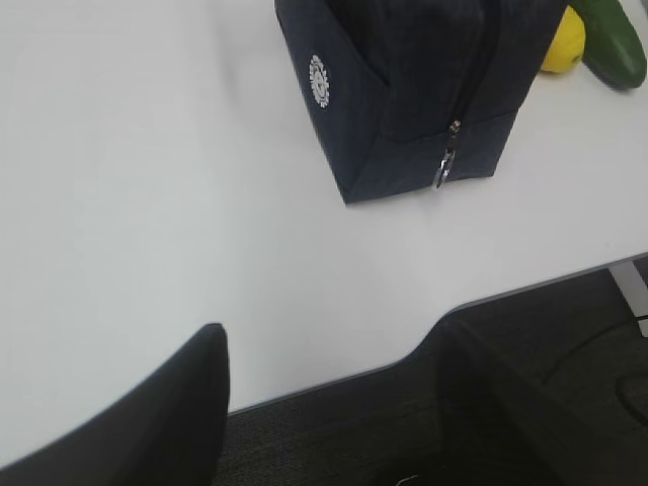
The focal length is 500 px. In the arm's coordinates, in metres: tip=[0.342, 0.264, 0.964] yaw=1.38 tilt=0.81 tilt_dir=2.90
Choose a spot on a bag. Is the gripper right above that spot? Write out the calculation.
Bag: at (415, 85)
Going straight down, the gripper lands at: (299, 449)
Offset right in the picture ≈ 0.046 m
Offset up in the picture ≈ 0.148 m
Picture right, in the arm's axes = (cos(yaw), sin(yaw)) = (cos(1.38), sin(1.38)) = (0.190, 0.982)
Picture up, in the arm's axes = (-sin(yaw), cos(yaw)) = (-0.982, 0.190)
Move = offset right × picture right + offset up × picture up = 0.046 × (0.190, 0.982) + 0.148 × (-0.982, 0.190) = (-0.137, 0.073) m
Goal = tip + move = (0.342, 0.264) + (-0.137, 0.073) = (0.205, 0.337) m
Distance to move = √((-0.137)² + 0.073²) = 0.155 m
Lined up (within 0.02 m)? 0.155 ≥ 0.02, so no
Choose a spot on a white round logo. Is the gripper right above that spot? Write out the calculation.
White round logo: at (318, 76)
Going straight down, the gripper lands at: (299, 449)
Offset right in the picture ≈ -0.001 m
Offset up in the picture ≈ 0.209 m
Picture right, in the arm's axes = (cos(yaw), sin(yaw)) = (cos(1.38), sin(1.38)) = (0.190, 0.982)
Picture up, in the arm's axes = (-sin(yaw), cos(yaw)) = (-0.982, 0.190)
Move = offset right × picture right + offset up × picture up = -0.001 × (0.190, 0.982) + 0.209 × (-0.982, 0.190) = (-0.205, 0.039) m
Goal = tip + move = (0.342, 0.264) + (-0.205, 0.039) = (0.137, 0.303) m
Distance to move = √((-0.205)² + 0.039²) = 0.209 m
Lined up (within 0.02 m)? 0.209 ≥ 0.02, so no
